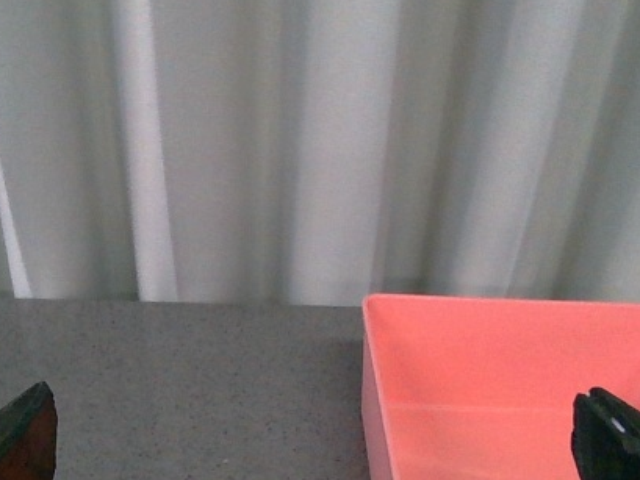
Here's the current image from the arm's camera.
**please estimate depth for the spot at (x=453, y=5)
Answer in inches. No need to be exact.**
22 inches.

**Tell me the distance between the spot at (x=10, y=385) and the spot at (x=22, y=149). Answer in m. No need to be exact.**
0.22 metres.

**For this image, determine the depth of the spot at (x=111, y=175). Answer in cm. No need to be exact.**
63 centimetres.

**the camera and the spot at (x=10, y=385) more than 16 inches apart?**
Yes.

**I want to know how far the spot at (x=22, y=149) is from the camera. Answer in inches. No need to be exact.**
22 inches.

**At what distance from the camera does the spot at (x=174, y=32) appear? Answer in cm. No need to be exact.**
51 centimetres.

